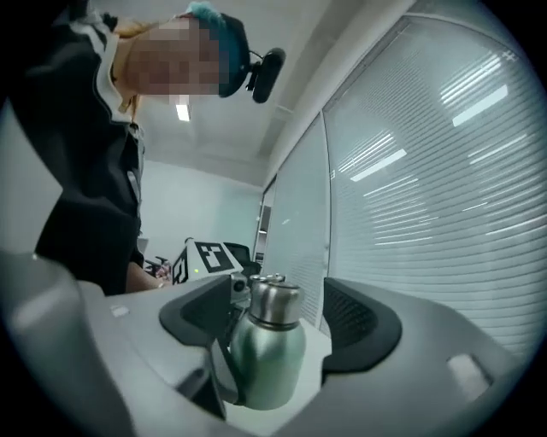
Point (237,141) lies at roughly 2.69 m from the camera.
Point (210,188) lies at roughly 2.48 m from the camera.
Point (354,265) lies at roughly 0.47 m from the camera.
Point (195,201) lies at roughly 2.32 m from the camera.
Point (286,130) lies at roughly 2.00 m from the camera.
Point (179,237) lies at roughly 2.07 m from the camera.
Point (376,192) lies at roughly 0.44 m from the camera.
